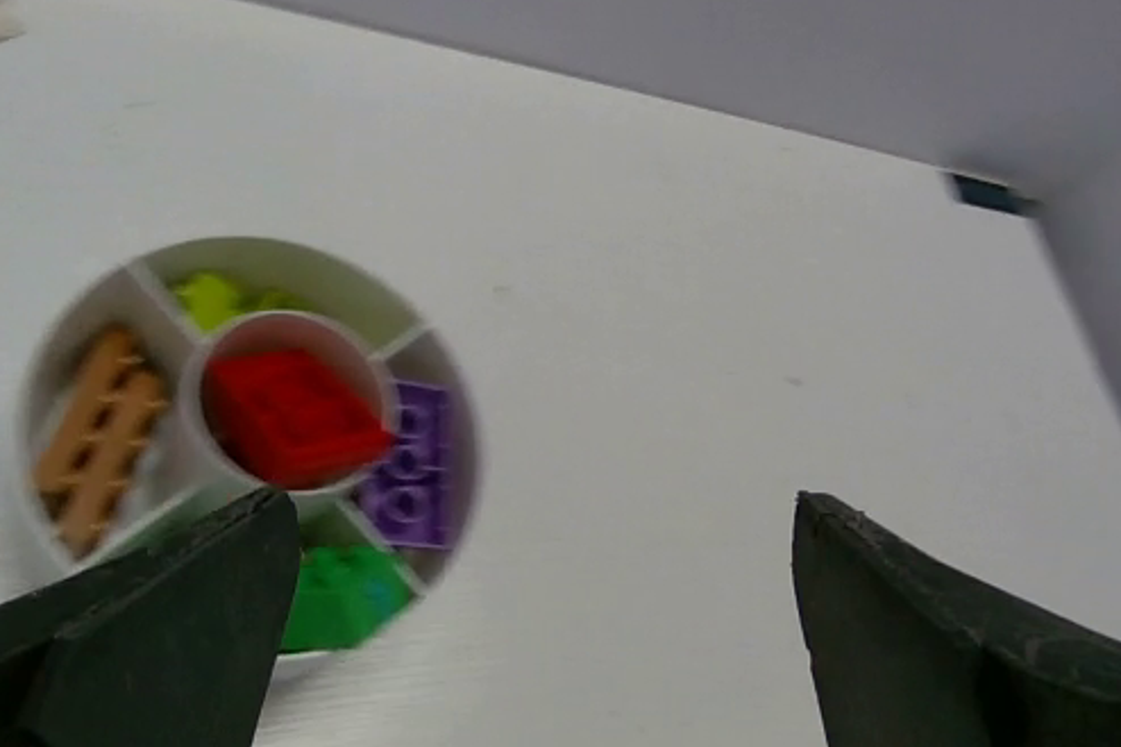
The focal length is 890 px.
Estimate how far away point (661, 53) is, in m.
0.583
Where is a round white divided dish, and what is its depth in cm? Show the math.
Position in the image: (128, 412)
Edge pixels: (20, 407), (473, 426)
Apparent span = sqrt((473 - 20)^2 + (426 - 407)^2) = 453 px
Physical span ≈ 14.6 cm
Distance from the camera = focal length * physical span / apparent span = 890 * 14.6 / 453 = 28.7 cm
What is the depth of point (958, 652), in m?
0.084
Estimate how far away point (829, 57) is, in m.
0.620
